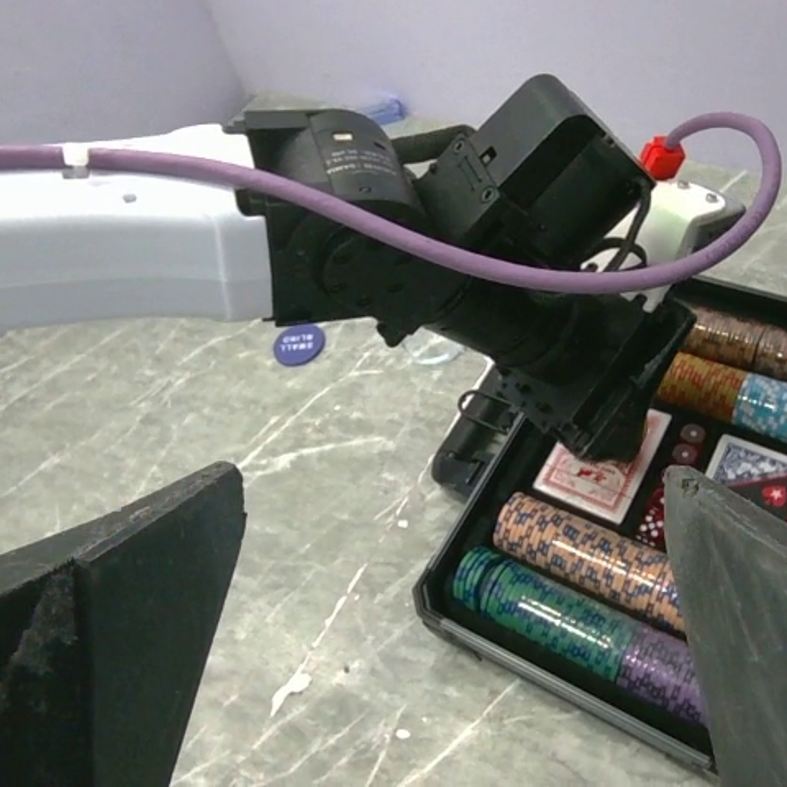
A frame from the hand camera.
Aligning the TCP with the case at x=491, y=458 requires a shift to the right.
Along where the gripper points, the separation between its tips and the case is 198 millimeters.
